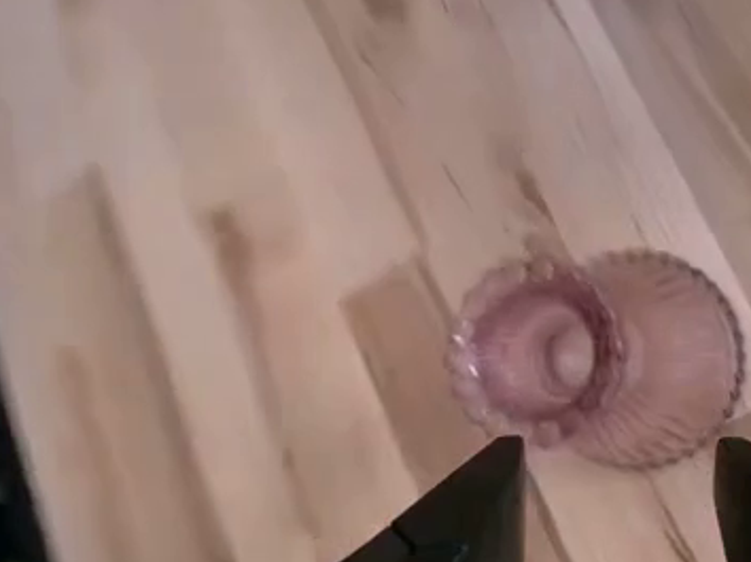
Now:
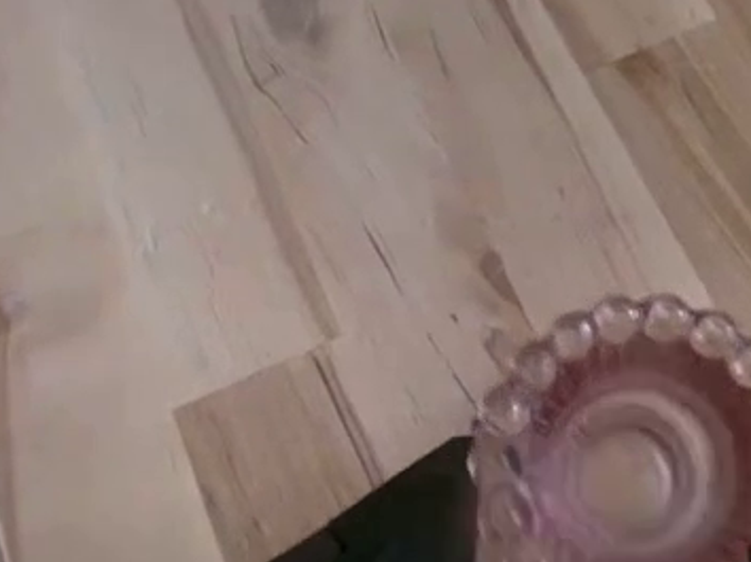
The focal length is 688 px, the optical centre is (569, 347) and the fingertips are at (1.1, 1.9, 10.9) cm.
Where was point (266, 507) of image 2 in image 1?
[397, 361]
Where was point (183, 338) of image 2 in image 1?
[340, 253]
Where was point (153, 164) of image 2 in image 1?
[309, 133]
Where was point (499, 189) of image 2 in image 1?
[531, 121]
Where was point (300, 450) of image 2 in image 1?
[412, 322]
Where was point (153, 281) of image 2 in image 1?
[319, 217]
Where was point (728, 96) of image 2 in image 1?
[713, 4]
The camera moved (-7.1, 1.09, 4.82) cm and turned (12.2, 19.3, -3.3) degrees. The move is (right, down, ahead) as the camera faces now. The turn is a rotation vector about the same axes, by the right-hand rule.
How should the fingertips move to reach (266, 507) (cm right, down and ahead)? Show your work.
In image 1: (397, 361)
Lens distortion: small
Corrected for the turn = (397, 361) rotated by (-12.2, -19.3, 3.3) degrees = (100, 507)
Parallax in x = 100 - 266 = -166 px
Pixels from centre = 100 - 569 = -469 px
Depth = (focal length * move right - pixels from centre * move ahead) / parallax = (688 * (-7.1) - (-469) * 4.82) / (-166) = (-4884.8 - (-2260.58)) / (-166) = -2624.22 / (-166) = 15.8 cm
Right of the camera = (x - centre x) * depth / focal length = (266 - 569) * 15.8 / 688 = -7.0 cm
Down from the camera = (y - centre y) * depth / focal length = (507 - 347) * 15.8 / 688 = 3.7 cm
Offset = (right, down, depth) - fingertips = (-7.0, 3.7, 15.8) - (1.1, 1.9, 10.9) = (-8.1, 1.8, 4.9) cm
Between the fingers? no
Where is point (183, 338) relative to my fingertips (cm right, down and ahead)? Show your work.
In image 1: (340, 253)
Lens distortion: small
Corrected for the turn = (340, 253) rotated by (-12.2, -19.3, 3.3) degrees = (44, 375)
Parallax in x = 44 - 183 = -139 px
Pixels from centre = 44 - 569 = -525 px
Depth = (focal length * move right - pixels from centre * move ahead) / parallax = (688 * (-7.1) - (-525) * 4.82) / (-139) = (-4884.8 - (-2530.5)) / (-139) = -2354.3 / (-139) = 16.9 cm
Right of the camera = (x - centre x) * depth / focal length = (183 - 569) * 16.9 / 688 = -9.5 cm
Down from the camera = (y - centre y) * depth / focal length = (338 - 347) * 16.9 / 688 = -0.2 cm
Offset = (right, down, depth) - fingertips = (-9.5, -0.2, 16.9) - (1.1, 1.9, 10.9) = (-10.6, -2.1, 6.0) cm
Between the fingers? no
